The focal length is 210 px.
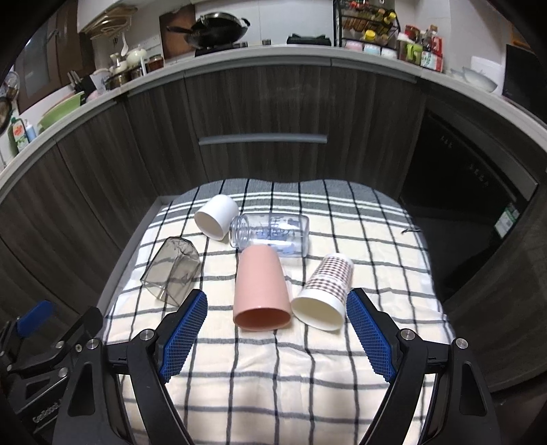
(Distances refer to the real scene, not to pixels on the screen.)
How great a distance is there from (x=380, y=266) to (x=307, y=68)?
0.725 metres

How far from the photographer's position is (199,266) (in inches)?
13.48

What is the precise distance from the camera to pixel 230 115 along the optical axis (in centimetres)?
77.6

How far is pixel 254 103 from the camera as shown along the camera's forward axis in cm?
72.9

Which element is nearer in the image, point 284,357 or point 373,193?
point 284,357

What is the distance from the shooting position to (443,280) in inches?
21.08

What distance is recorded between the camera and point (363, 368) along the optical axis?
8.63 inches

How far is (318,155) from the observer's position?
88.0cm

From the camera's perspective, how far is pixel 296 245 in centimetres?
31.7

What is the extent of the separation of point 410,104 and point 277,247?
83.1cm

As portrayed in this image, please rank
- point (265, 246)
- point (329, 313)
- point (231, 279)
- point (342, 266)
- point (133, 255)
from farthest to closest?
1. point (133, 255)
2. point (231, 279)
3. point (265, 246)
4. point (342, 266)
5. point (329, 313)

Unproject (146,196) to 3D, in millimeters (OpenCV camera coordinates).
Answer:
(-758, -225, 1046)

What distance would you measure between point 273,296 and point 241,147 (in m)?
0.818

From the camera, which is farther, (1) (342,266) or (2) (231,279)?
(2) (231,279)

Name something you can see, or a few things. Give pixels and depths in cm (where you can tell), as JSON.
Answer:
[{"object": "clear printed glass", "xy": [270, 234]}, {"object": "checker-patterned cup", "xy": [325, 291], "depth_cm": 23.5}, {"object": "checked cloth", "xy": [274, 370], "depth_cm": 22.8}, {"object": "pink cup", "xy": [262, 289], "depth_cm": 24.0}, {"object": "white cup", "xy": [216, 221], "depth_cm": 34.1}, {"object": "smoky square glass", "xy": [173, 272]}]

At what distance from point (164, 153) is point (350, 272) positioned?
3.488 ft

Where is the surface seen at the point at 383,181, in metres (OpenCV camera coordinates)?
(0.526, -0.263, 0.917)

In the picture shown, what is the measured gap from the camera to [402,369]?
2.10 inches
